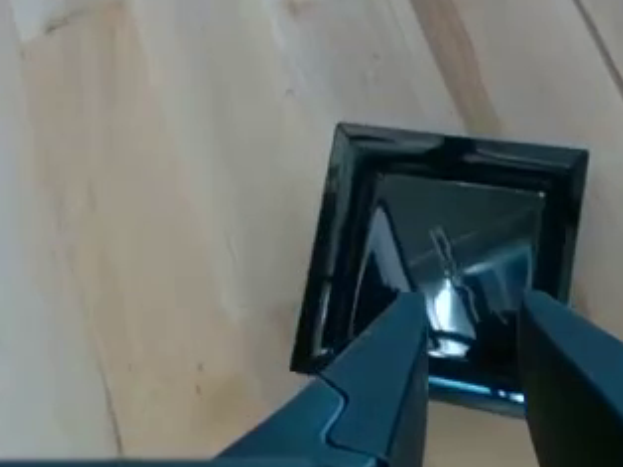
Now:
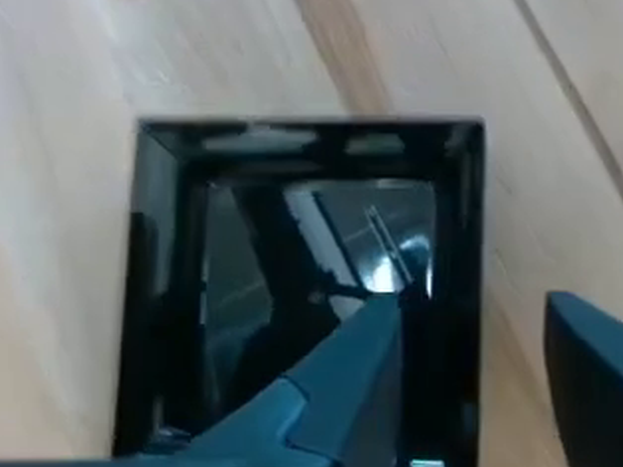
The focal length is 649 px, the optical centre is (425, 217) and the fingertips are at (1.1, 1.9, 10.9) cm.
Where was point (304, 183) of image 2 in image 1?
[447, 182]
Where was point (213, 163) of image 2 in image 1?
[378, 161]
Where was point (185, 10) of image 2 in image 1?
[338, 30]
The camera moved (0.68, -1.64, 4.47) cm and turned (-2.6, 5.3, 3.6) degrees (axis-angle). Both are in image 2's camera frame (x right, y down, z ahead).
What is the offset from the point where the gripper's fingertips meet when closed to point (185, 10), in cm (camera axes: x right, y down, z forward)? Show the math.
Same point in image 1: (338, 30)
Lens distortion: small
Corrected for the turn = (338, 30) rotated by (2.6, -5.3, -3.6) degrees = (261, 2)
Shift in x = 261 - 185 = 76 px
Pixels from centre = 261 - 425 = -164 px
Depth = (focal length * move right - pixels from centre * move ahead) / shift = (649 * 0.68 - (-164) * 4.47) / 76 = (441.32 - (-733.08)) / 76 = 1174.4 / 76 = 15.5 cm
Right of the camera = (x - centre x) * depth / focal length = (185 - 425) * 15.5 / 649 = -5.7 cm
Down from the camera = (y - centre y) * depth / focal length = (10 - 217) * 15.5 / 649 = -4.9 cm
Offset = (right, down, depth) - fingertips = (-5.7, -4.9, 15.5) - (1.1, 1.9, 10.9) = (-6.8, -6.8, 4.6) cm
Between the fingers? no
